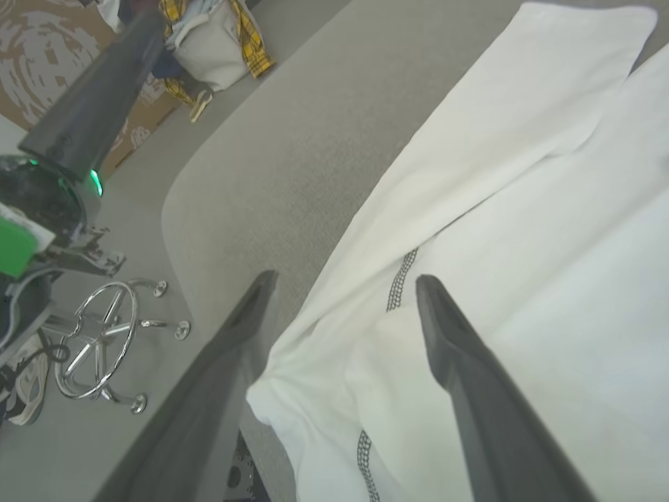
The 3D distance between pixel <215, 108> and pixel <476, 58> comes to 136.4 centimeters.
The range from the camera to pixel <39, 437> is 106.9 centimeters.
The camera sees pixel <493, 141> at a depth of 23.3 centimeters.
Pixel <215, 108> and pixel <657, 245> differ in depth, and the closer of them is pixel <657, 245>.
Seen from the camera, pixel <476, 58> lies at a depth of 28.3 centimeters.
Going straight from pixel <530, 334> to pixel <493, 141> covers 13.2 centimeters.
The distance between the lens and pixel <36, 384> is 115.4 centimeters.
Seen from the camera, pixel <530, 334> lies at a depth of 17.1 centimeters.
